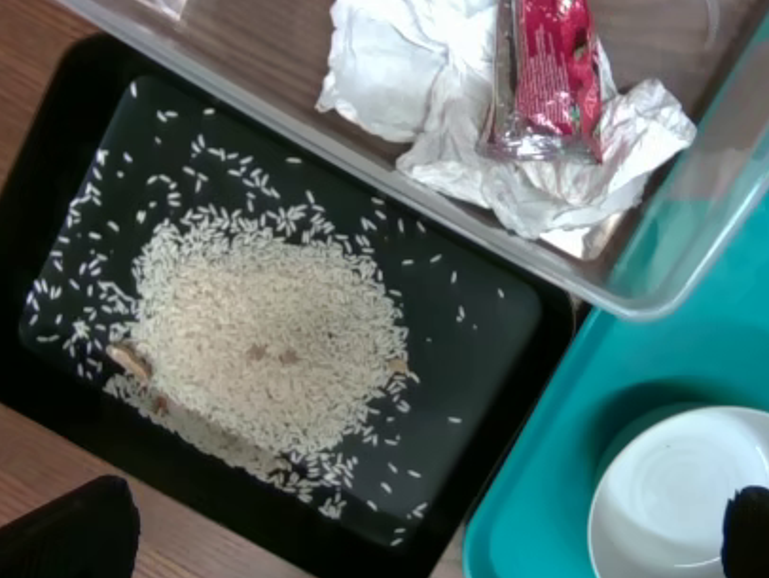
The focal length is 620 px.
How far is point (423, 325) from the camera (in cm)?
32.4
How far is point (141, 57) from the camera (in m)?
0.308
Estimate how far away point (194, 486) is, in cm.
33.1
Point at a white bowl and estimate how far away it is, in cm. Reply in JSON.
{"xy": [720, 450], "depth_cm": 32.2}
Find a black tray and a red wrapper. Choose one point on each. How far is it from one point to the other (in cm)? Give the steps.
Black tray: pixel (379, 573), depth ≈ 32.8 cm
Red wrapper: pixel (542, 124), depth ≈ 25.7 cm
Difference across the image ≈ 23.3 cm
Depth difference = 32.8 - 25.7 = 7.1 cm
Total distance = sqrt(difference across the image^2 + depth difference^2) = sqrt(23.3^2 + 7.1^2) = 24.4 cm
